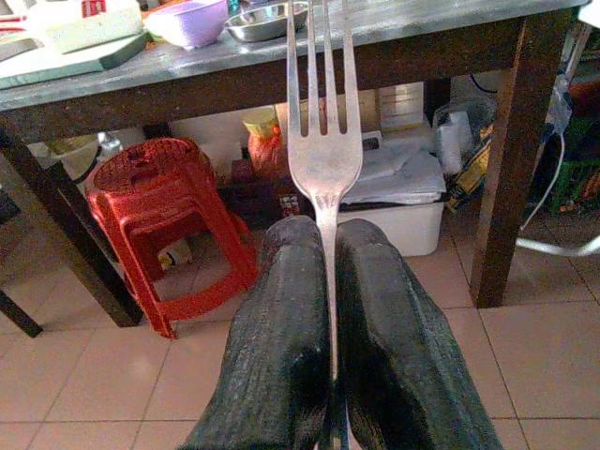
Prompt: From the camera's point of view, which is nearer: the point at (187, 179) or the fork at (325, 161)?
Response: fork at (325, 161)

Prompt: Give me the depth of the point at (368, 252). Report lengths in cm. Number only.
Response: 7.6

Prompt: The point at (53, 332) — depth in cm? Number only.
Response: 121.4

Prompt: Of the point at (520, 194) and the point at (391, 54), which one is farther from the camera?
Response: point at (520, 194)

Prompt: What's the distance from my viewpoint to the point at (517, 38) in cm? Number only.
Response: 56.4

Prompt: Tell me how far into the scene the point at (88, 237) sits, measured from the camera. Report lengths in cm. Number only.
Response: 98.9

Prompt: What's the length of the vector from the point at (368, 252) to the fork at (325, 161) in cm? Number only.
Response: 4.6

